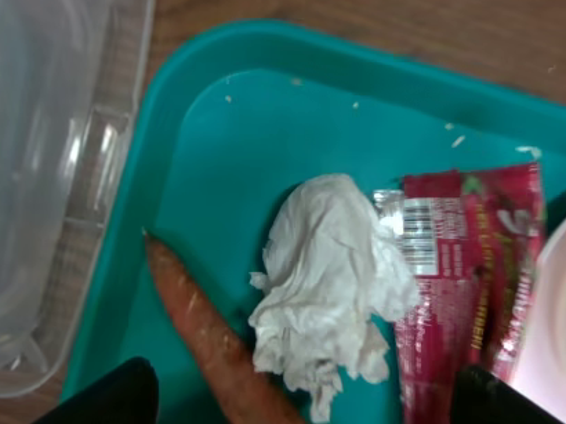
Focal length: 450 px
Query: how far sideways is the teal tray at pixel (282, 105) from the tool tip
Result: 10 mm to the left
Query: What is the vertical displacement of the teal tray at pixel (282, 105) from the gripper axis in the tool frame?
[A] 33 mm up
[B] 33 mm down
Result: A
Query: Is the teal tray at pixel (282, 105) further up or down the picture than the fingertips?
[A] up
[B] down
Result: A
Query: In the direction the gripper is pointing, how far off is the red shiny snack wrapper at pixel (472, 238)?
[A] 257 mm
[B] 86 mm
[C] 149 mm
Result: B
